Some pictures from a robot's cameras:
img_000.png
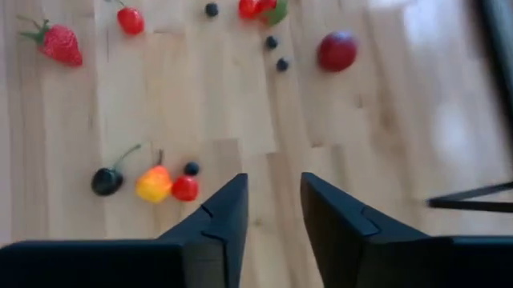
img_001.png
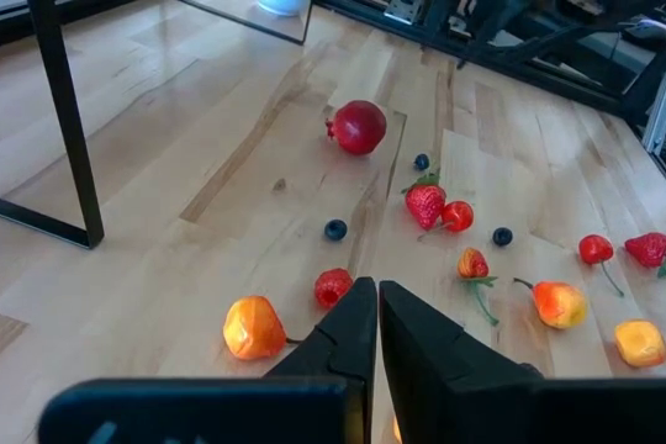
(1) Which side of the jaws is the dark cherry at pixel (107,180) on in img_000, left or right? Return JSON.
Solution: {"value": "left"}
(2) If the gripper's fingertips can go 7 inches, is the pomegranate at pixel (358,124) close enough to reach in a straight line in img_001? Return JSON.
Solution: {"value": false}
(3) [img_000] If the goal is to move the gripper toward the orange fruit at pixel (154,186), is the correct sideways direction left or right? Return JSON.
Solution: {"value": "left"}
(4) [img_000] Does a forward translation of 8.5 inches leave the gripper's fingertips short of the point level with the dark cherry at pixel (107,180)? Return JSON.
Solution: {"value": false}
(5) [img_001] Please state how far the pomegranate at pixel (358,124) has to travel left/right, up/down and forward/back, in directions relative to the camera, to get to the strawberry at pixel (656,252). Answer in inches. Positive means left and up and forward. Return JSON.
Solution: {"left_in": -10.8, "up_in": -4.5, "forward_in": 0.4}
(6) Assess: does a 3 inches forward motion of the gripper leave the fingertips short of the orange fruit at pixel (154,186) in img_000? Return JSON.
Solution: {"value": true}
